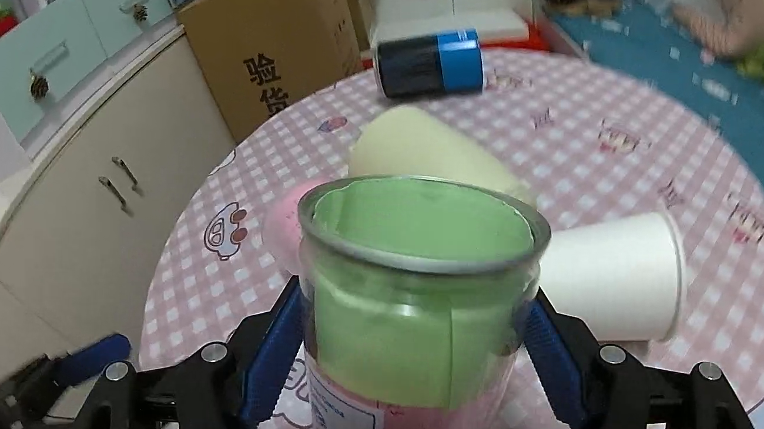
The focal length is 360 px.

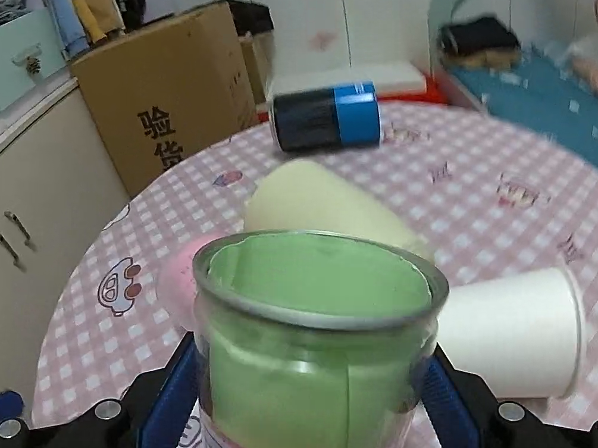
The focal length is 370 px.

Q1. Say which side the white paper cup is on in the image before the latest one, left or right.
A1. right

